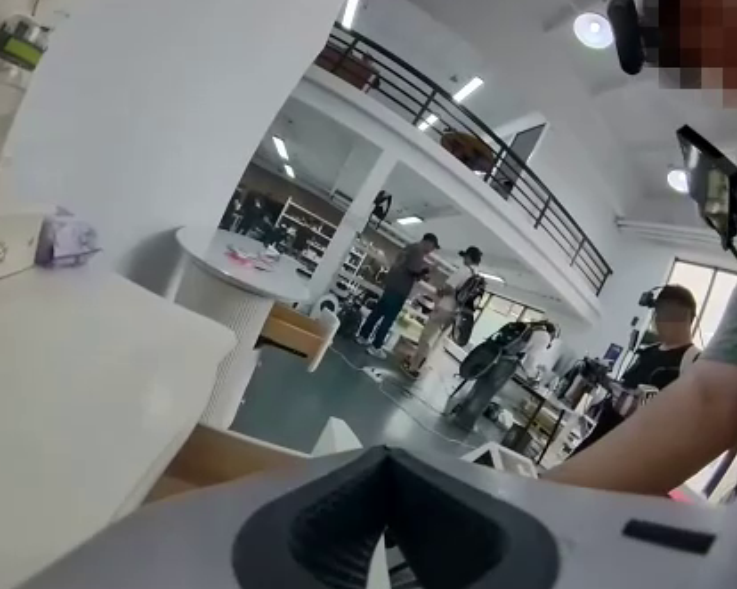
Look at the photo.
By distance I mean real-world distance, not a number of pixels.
- spatial distance the point at (191, 282) to the point at (166, 228): 0.3 meters
- the point at (545, 246) range from camera: 4.1 meters
- estimated 3D distance, the point at (413, 397) to the point at (378, 376): 0.5 meters
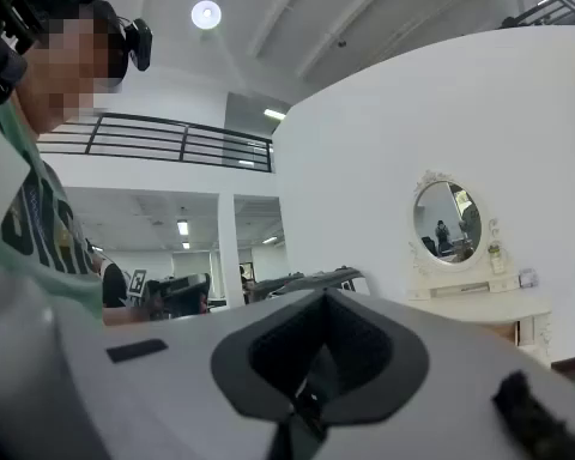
- spatial distance the point at (246, 112) to the point at (460, 104): 4.4 meters
- the point at (460, 104) range from camera: 0.7 meters
- estimated 3D distance, the point at (249, 96) to the point at (268, 141): 1.4 meters
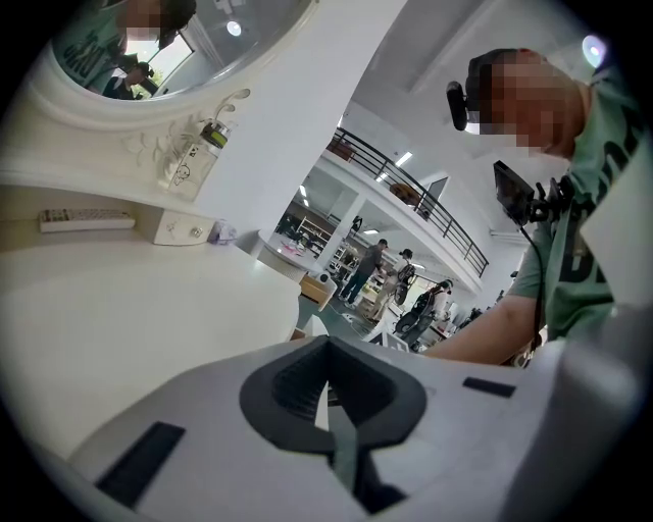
- spatial distance the point at (285, 127) to the point at (247, 217): 0.5 meters
- the point at (285, 127) range from camera: 0.6 meters
- estimated 3D distance, the point at (436, 252) to the point at (210, 241): 4.9 meters
